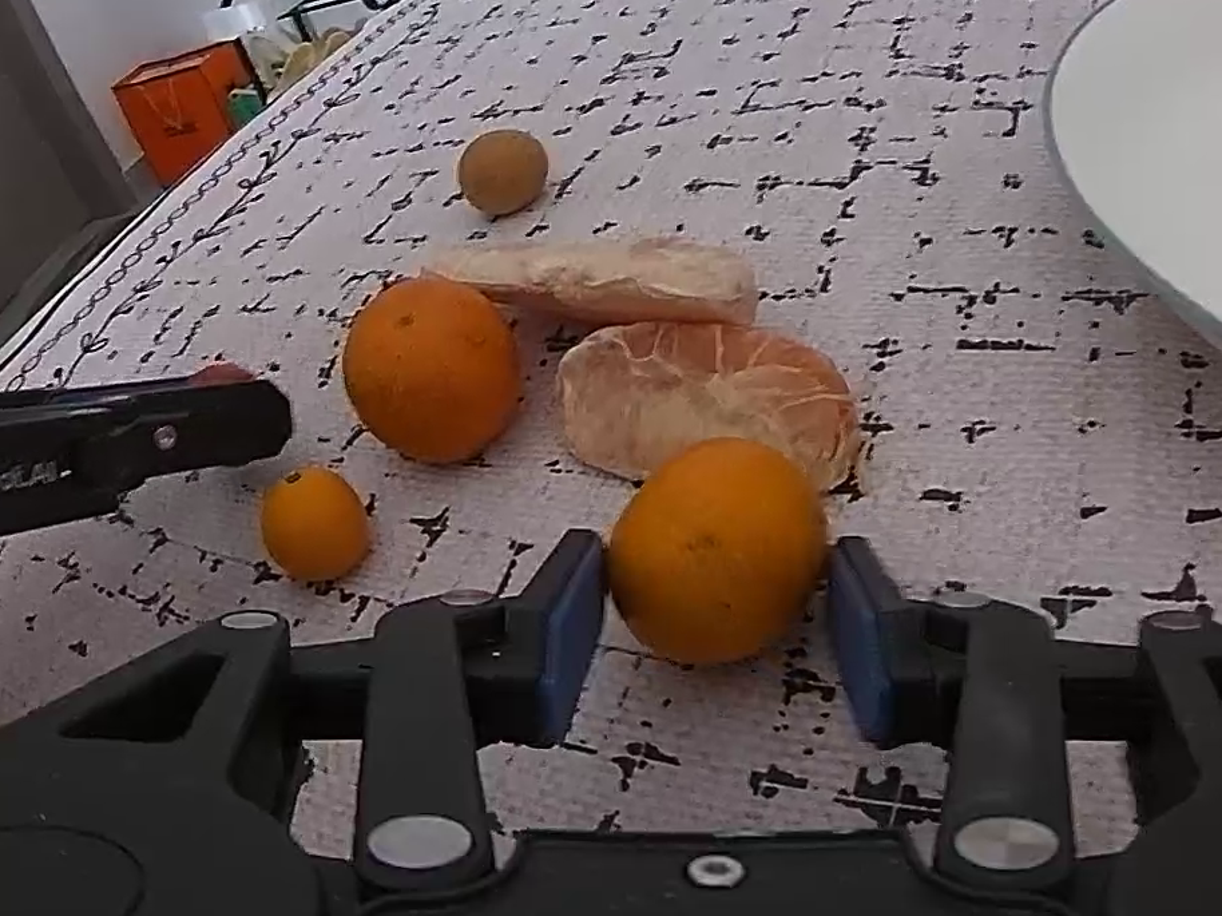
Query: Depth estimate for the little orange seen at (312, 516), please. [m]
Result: ~0.197 m
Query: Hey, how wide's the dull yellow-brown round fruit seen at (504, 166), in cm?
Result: ~2.8 cm
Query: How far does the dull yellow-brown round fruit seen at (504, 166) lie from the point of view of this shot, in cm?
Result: ~29.0 cm
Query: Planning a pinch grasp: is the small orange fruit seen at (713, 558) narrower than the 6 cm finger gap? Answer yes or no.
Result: yes
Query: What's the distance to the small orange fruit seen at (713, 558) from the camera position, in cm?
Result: ~13.0 cm
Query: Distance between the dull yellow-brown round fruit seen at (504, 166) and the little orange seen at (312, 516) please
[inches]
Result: ~5.1 in
